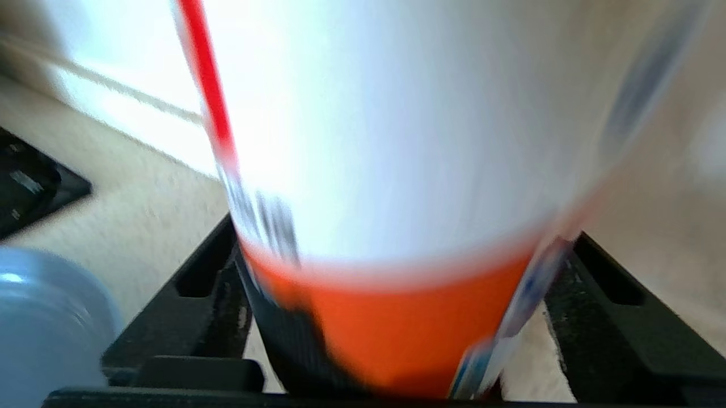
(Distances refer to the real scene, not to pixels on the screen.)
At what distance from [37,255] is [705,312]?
0.972ft

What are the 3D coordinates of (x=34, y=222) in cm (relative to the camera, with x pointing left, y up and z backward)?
(21.0, -1.0, -23.3)

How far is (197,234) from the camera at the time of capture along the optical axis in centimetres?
23.3

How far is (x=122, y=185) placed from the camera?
0.265 metres

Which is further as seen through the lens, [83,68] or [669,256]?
[83,68]

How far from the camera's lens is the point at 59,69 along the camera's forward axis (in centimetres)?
30.4

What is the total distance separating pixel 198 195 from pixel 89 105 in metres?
0.154

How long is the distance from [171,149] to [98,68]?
0.086 meters

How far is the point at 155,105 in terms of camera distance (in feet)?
0.876

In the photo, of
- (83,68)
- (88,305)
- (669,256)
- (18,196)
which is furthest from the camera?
(83,68)

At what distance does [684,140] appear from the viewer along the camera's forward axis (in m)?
0.125

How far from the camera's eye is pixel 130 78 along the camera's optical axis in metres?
0.273

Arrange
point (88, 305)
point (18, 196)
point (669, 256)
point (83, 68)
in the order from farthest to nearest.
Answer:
point (83, 68) → point (18, 196) → point (88, 305) → point (669, 256)

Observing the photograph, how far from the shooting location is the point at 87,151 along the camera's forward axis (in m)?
0.292

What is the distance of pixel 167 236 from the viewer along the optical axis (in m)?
0.231

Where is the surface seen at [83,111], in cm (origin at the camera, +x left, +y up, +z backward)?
(25.3, 8.6, -32.9)

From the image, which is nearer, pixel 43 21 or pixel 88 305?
pixel 88 305

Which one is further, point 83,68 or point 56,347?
point 83,68

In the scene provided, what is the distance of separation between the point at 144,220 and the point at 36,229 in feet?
0.210

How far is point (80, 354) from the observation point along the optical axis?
16.4 cm

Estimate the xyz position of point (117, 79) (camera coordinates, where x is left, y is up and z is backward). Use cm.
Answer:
(19.0, 9.9, -28.2)

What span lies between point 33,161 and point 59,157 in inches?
0.99
